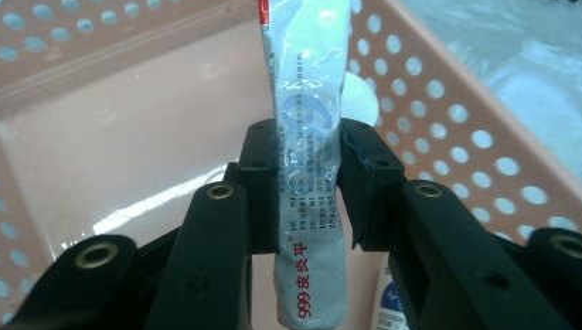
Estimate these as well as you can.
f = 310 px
Does the basket floor at (x=121, y=157) appear deeper in the image than the spot at (x=317, y=27)? Return a boolean.
True
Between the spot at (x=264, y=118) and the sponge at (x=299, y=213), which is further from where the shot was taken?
I'd need a view that shows the sponge, and this one doesn't.
how far between the tube at (x=307, y=88) and the spot at (x=535, y=306)
Roughly 7.2 cm in a straight line.
